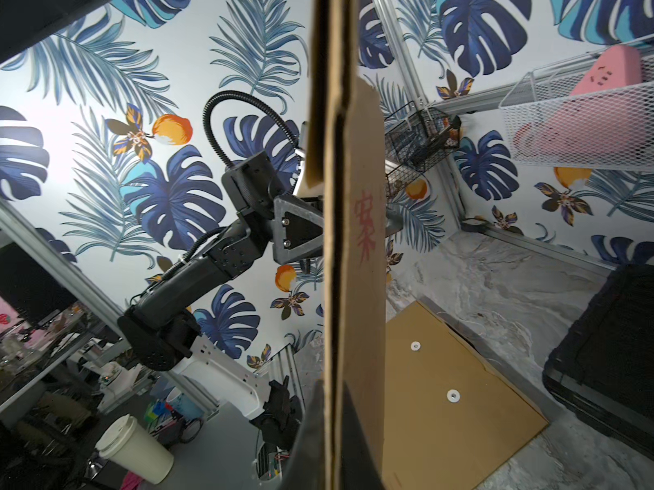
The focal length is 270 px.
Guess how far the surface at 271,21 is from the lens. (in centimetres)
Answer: 67.4 centimetres.
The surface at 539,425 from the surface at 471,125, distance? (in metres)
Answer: 0.641 metres.
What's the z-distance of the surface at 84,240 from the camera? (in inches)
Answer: 27.0 inches.
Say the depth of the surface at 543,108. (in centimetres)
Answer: 42.5 centimetres.
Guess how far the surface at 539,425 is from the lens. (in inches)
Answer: 17.6 inches.
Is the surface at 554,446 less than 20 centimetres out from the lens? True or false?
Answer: False.
